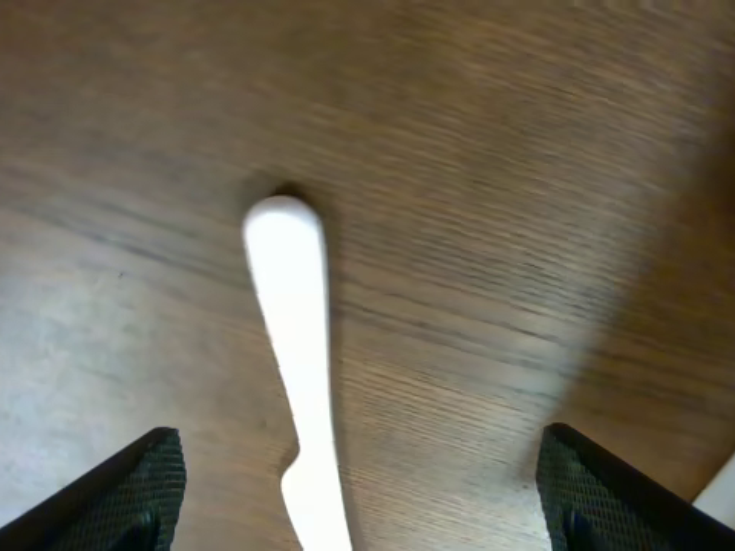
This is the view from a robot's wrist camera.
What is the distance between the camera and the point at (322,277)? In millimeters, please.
150 mm

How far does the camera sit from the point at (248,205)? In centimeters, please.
14.6 cm

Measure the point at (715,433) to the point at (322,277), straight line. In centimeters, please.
13.8 cm

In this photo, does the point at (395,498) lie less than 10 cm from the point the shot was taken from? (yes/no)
no

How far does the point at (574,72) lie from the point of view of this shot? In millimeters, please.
124 mm

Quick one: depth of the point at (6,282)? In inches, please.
6.5 in

